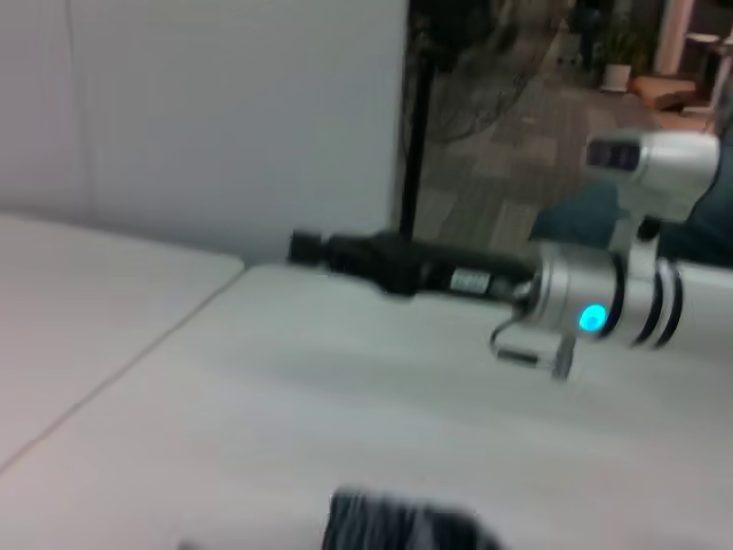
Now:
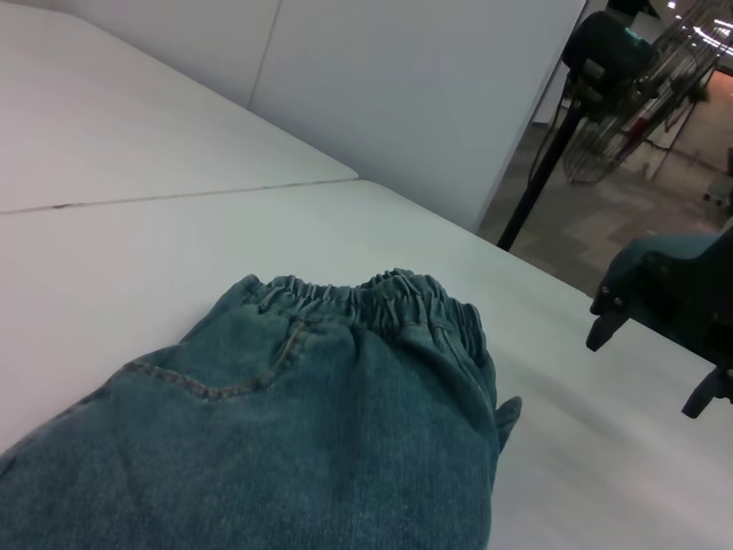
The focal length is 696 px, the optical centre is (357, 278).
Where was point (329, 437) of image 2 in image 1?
out of view
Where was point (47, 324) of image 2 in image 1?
out of view
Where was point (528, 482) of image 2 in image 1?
out of view
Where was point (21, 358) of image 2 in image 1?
out of view
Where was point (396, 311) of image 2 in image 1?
out of view
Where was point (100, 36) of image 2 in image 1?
out of view
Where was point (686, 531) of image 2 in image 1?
out of view
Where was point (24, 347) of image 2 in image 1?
out of view
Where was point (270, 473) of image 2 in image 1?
out of view
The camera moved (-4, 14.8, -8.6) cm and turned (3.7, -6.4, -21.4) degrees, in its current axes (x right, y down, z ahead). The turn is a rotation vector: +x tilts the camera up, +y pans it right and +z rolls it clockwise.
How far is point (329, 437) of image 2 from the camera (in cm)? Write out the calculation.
In image 1: out of view, so can't triangulate
Depth ~ 33.5 cm
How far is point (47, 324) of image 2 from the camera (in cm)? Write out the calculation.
In image 1: out of view, so can't triangulate
Depth ~ 38.6 cm
